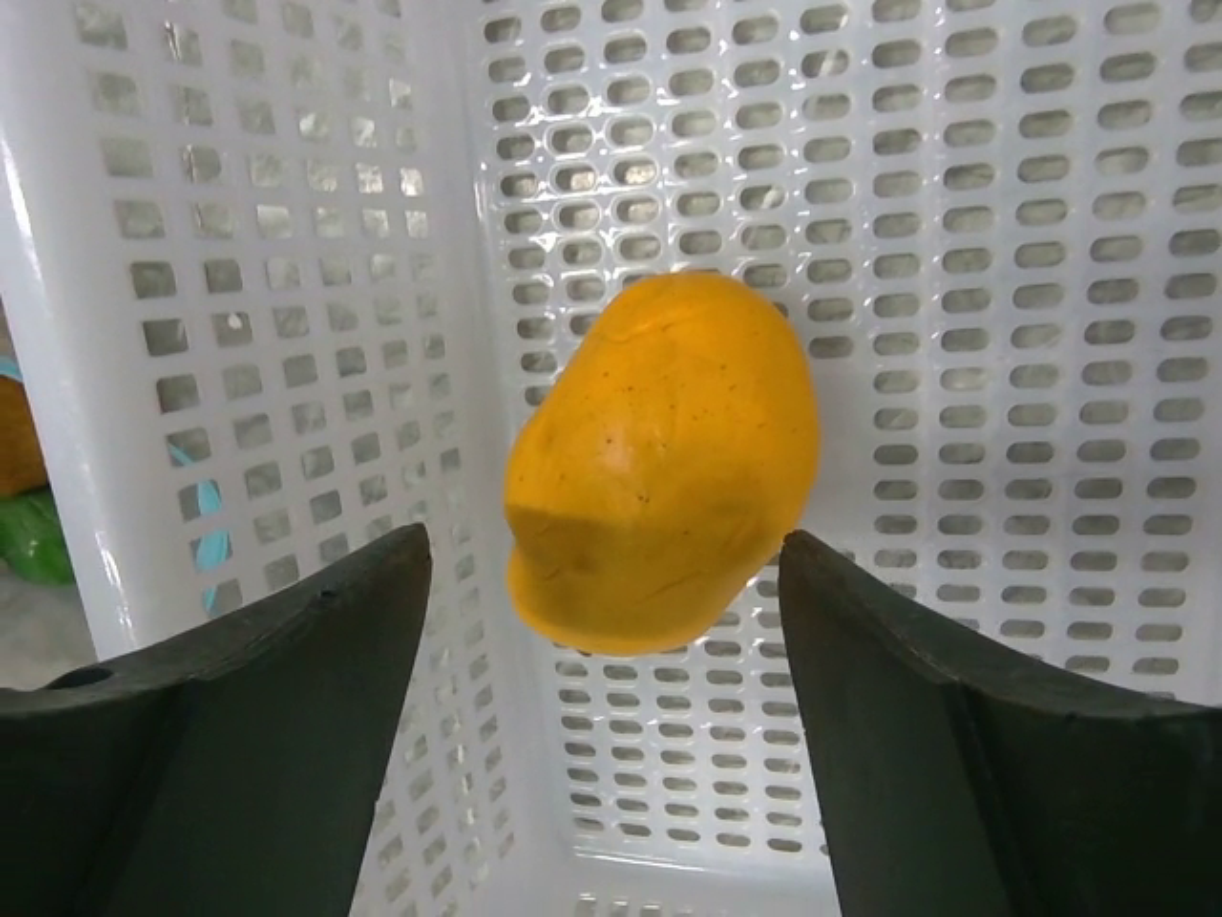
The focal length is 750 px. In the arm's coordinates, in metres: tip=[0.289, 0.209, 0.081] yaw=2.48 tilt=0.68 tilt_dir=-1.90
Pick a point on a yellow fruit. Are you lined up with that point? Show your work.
Yellow fruit: pixel (659, 469)
Spot straight below the gripper: (608, 537)
Gap right in the image ~ 0.011 m
Gap up in the image ~ 0.015 m
Image right, in the arm's axes = (cos(yaw), sin(yaw)) = (cos(2.48), sin(2.48)) = (-0.789, 0.614)
Image up, in the arm's axes = (-sin(yaw), cos(yaw)) = (-0.614, -0.789)
Move = gap right * image right + gap up * image up = 0.011 * (-0.789, 0.614) + 0.015 * (-0.614, -0.789) = (-0.018, -0.005) m
New position = tip + move = (0.289, 0.209) + (-0.018, -0.005) = (0.271, 0.204) m
Distance to move = sqrt((-0.018)**2 + (-0.005)**2) = 0.019 m
Lined up (within 0.02 m)? 0.019 < 0.02, so yes
